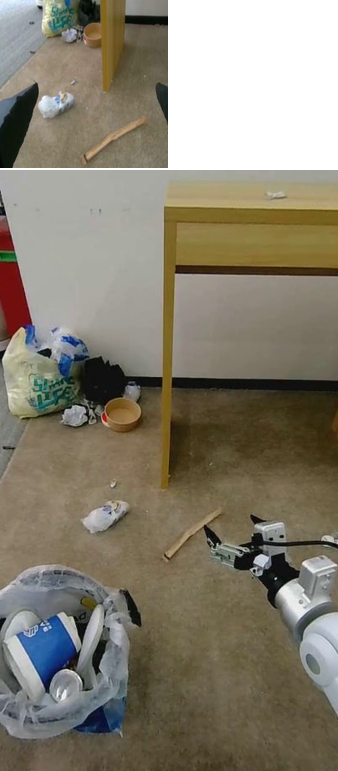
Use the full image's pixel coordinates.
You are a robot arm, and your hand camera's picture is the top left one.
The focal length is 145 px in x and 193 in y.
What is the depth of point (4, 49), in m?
1.107
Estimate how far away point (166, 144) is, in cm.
47.3
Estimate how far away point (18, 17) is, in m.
1.584
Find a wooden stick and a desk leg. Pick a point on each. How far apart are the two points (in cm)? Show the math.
Wooden stick: at (112, 139), depth ≈ 50.4 cm
Desk leg: at (112, 35), depth ≈ 62.1 cm
Gap in the image plane ≈ 30.6 cm
Depth gap = 62.1 - 50.4 = 11.7 cm
Distance = √(gap in the image plane² + depth gap²) = √(30.6² + 11.7²) = 32.8 cm
